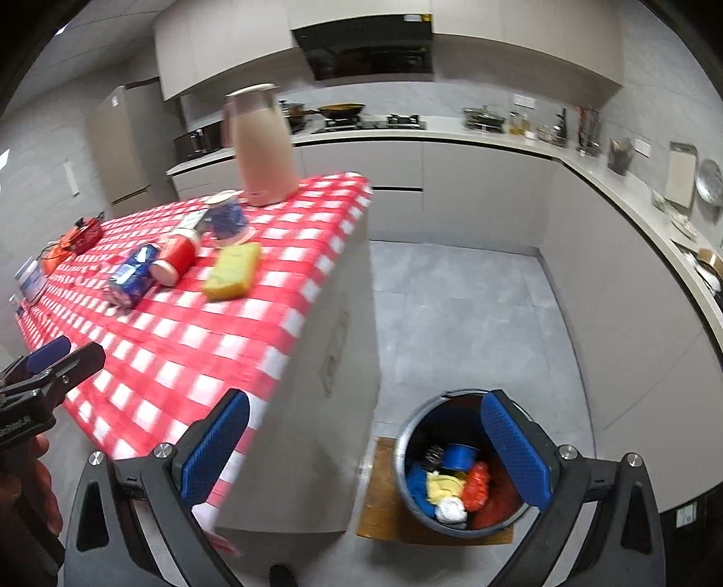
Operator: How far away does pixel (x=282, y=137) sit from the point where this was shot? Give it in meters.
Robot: 0.458 m
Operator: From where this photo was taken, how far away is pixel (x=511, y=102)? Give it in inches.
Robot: 55.1 in
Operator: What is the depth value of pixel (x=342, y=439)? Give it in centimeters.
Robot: 61.2 cm
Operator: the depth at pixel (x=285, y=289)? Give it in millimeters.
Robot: 331 mm
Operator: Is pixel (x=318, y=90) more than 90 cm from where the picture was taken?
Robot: yes
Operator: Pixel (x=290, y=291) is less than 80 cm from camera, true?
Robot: yes
